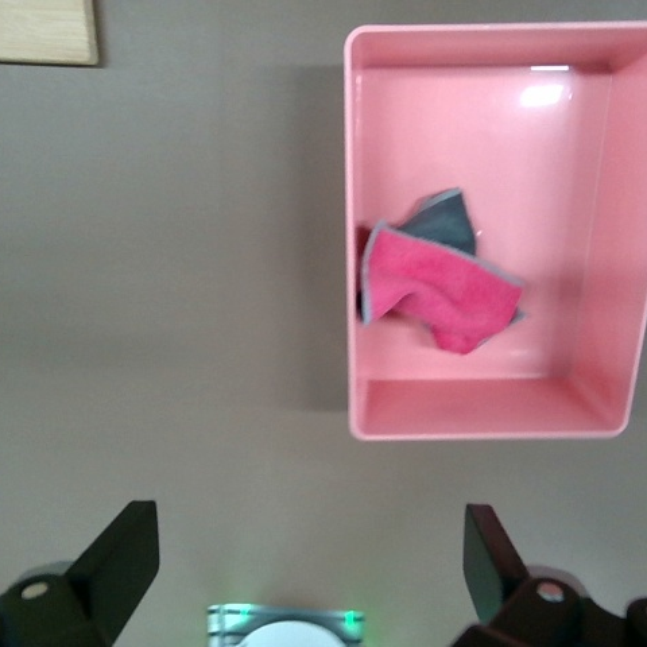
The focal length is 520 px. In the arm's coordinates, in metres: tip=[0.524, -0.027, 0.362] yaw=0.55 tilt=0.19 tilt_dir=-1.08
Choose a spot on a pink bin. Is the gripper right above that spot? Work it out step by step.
Pink bin: at (553, 121)
Going straight down, the gripper lands at: (340, 273)
Offset right in the image ≈ 0.191 m
Offset up in the image ≈ 0.137 m
Image right, in the arm's axes = (cos(yaw), sin(yaw)) = (cos(0.55), sin(0.55)) = (0.853, 0.523)
Image up, in the arm's axes = (-sin(yaw), cos(yaw)) = (-0.523, 0.853)
Move = offset right × image right + offset up × image up = 0.191 × (0.853, 0.523) + 0.137 × (-0.523, 0.853) = (0.091, 0.217) m
New position = tip + move = (0.524, -0.027) + (0.091, 0.217) = (0.615, 0.190) m
Length of the move = √(0.091² + 0.217²) = 0.235 m
Lined up (within 0.02 m)? 0.235 ≥ 0.02, so no
